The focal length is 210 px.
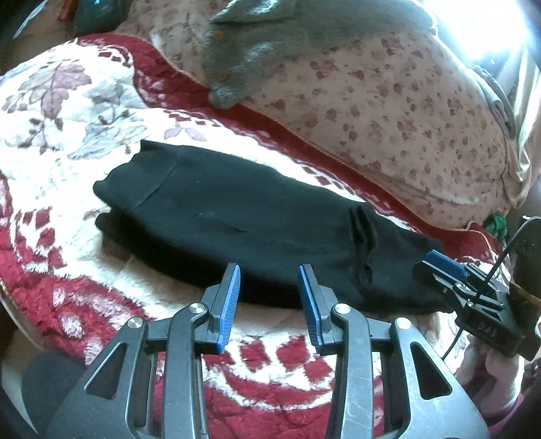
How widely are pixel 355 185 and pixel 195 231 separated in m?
0.345

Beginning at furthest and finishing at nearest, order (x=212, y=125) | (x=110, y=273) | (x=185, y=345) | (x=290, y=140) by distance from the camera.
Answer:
(x=290, y=140)
(x=212, y=125)
(x=110, y=273)
(x=185, y=345)

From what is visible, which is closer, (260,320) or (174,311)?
(174,311)

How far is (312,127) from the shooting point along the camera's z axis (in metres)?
0.413

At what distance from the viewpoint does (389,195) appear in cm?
45.1

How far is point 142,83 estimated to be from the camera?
0.288m

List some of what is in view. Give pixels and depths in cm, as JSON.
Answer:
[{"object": "floral quilt", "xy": [389, 111], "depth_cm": 39.8}]

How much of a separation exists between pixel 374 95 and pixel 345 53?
4.99 inches

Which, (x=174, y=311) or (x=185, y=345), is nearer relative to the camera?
(x=185, y=345)

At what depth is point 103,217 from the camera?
0.124 meters

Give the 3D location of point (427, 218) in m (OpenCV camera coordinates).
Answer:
(0.466, -0.008, 0.480)

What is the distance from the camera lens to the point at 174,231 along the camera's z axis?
0.423ft

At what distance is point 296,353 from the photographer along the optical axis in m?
0.146

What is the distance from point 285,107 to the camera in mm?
400

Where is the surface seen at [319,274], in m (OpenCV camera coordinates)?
(0.044, 0.045, 0.170)

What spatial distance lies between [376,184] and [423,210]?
0.188 meters

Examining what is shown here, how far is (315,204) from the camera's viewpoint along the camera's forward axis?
229mm

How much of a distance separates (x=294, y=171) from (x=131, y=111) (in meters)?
0.314
